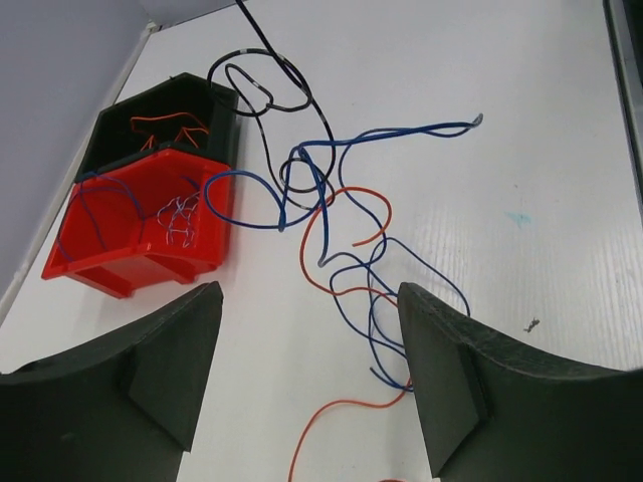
(1) What's the approach distance from the fingertips to the black bin at (x=216, y=110)?
(A) 170 mm (B) 44 mm (C) 87 mm (D) 334 mm
Solution: (D) 334 mm
(2) How far does the black bin at (x=216, y=110) sit to either side of the jaws?
(A) right by 120 mm (B) left by 120 mm
Solution: (B) left by 120 mm
